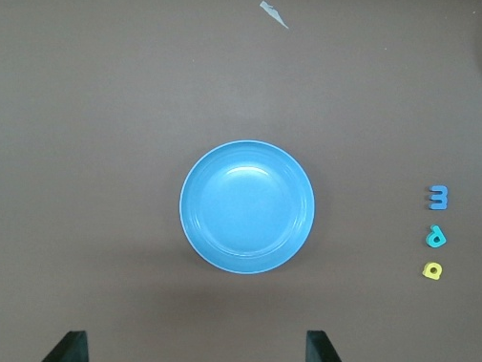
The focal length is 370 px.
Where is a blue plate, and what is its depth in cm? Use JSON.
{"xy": [247, 195], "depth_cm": 55.8}
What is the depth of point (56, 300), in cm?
58.2
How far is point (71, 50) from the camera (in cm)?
55.0
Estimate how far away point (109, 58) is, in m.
0.551
